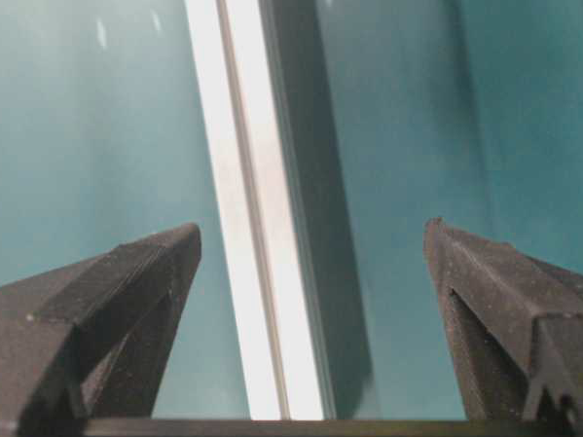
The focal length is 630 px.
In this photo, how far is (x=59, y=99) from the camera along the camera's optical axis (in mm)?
315

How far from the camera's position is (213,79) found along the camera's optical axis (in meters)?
0.292

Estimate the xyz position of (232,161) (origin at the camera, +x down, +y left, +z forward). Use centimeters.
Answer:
(-2.6, 2.7, 29.0)

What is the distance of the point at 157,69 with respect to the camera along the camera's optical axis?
31.0 centimetres

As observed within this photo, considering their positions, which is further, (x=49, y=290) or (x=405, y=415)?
(x=405, y=415)

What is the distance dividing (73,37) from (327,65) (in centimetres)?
12.7

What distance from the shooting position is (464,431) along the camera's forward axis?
2.85 inches

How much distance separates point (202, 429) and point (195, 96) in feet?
0.828

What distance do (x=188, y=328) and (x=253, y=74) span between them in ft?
0.411

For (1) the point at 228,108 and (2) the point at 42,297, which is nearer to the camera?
(2) the point at 42,297

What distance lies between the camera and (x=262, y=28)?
0.285 metres

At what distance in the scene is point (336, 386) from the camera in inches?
11.83

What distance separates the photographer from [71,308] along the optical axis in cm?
9.2

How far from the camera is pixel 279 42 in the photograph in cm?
30.2

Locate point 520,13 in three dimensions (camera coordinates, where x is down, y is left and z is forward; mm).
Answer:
(-94, -105, 290)

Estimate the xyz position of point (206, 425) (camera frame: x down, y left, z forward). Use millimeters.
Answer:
(24, 10, 73)

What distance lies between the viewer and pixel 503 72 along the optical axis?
0.292 meters

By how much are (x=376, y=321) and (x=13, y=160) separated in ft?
0.645

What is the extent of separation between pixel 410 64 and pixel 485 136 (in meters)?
0.049

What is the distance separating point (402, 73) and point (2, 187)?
205mm

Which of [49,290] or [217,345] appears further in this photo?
[217,345]
